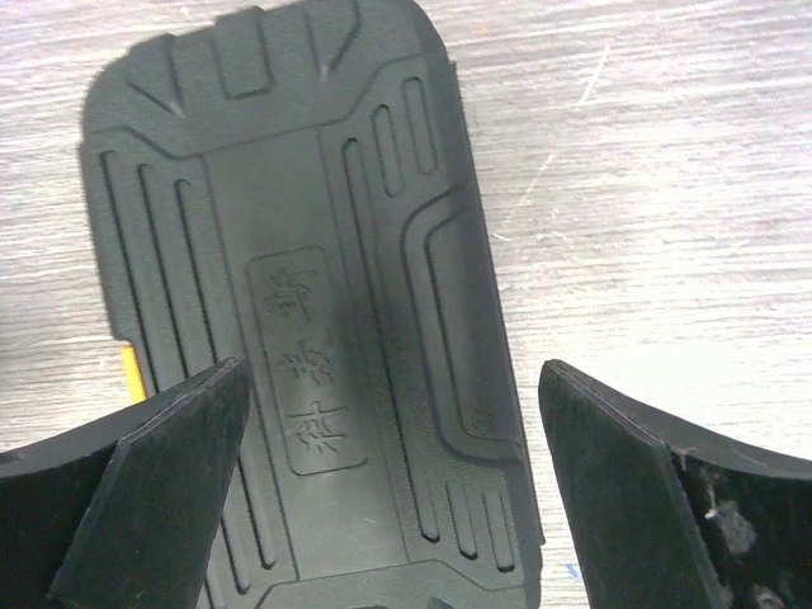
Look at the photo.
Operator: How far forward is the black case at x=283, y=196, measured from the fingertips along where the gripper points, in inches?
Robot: 2.2 in.
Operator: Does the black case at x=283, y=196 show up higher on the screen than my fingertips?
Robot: Yes.
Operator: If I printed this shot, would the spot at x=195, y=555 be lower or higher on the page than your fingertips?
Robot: Lower.
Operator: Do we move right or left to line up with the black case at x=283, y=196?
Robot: Left.
